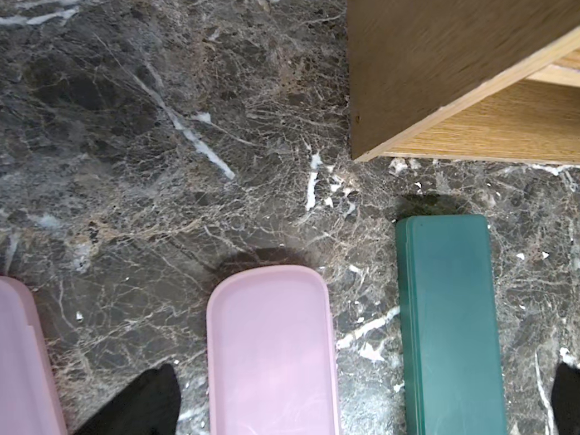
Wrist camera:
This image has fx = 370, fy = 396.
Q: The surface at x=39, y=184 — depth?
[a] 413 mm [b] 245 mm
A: b
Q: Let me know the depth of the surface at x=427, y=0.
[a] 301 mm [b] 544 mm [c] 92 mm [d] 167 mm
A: d
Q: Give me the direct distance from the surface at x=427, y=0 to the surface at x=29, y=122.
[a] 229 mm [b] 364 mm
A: a
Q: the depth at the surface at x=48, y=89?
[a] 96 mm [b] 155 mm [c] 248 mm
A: c
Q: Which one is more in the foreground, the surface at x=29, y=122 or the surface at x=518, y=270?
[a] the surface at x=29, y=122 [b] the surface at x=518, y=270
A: a
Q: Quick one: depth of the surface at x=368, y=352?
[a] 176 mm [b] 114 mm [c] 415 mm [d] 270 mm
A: d
